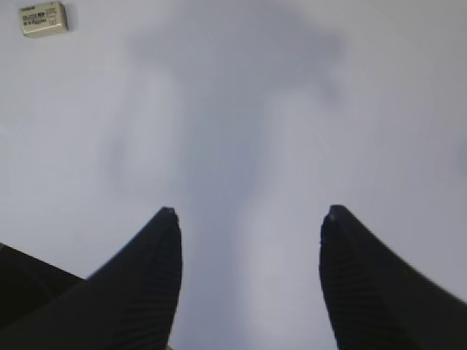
Roughly how long would you say the pale yellow eraser is (m)? Return JSON.
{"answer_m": 0.034}
